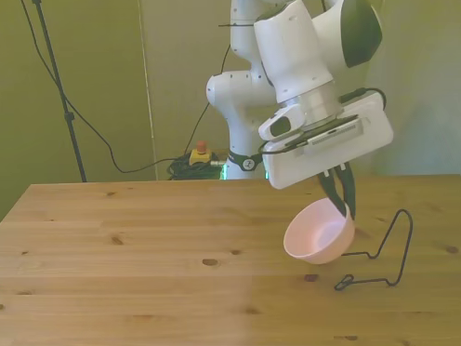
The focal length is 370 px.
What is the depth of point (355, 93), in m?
0.558
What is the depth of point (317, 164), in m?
0.573
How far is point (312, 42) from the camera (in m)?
0.513
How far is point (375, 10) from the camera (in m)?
0.544
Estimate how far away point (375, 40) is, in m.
0.552
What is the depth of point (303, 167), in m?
0.576
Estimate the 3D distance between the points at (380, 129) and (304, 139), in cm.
11.3
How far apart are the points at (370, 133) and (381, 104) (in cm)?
4.4
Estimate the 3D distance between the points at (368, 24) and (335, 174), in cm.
22.1
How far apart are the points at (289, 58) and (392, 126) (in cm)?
19.1
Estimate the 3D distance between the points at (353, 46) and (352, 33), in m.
0.017
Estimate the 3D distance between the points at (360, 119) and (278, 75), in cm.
14.2
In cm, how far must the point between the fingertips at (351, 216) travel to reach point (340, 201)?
3.8
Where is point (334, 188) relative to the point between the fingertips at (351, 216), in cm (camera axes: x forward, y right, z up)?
-2.1, -3.7, 4.5
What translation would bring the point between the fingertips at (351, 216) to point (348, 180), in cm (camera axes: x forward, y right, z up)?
-2.5, -1.7, 5.7
